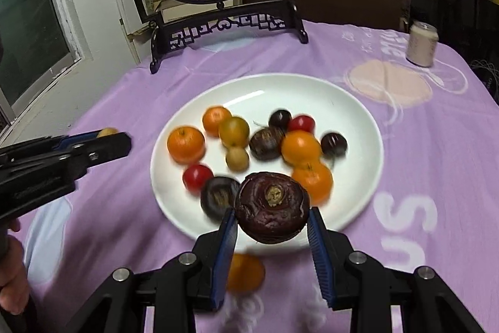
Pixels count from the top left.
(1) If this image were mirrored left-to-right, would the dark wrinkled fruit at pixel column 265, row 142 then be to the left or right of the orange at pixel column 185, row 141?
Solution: left
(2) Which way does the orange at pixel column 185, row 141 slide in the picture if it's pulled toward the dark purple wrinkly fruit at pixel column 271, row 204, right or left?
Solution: right
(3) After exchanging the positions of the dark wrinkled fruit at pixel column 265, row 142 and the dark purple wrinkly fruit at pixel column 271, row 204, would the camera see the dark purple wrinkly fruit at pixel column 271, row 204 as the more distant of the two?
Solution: yes
